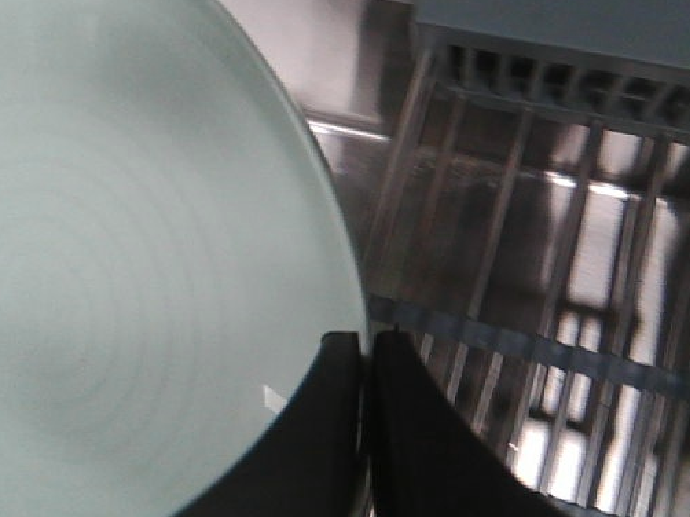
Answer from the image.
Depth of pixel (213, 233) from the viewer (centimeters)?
15.5 centimeters
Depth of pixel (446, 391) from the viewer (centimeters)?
34.5 centimeters
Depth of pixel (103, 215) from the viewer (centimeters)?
16.4 centimeters
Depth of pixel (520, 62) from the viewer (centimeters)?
31.5 centimeters
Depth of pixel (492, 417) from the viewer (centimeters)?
34.5 centimeters
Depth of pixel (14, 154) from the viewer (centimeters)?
16.9 centimeters
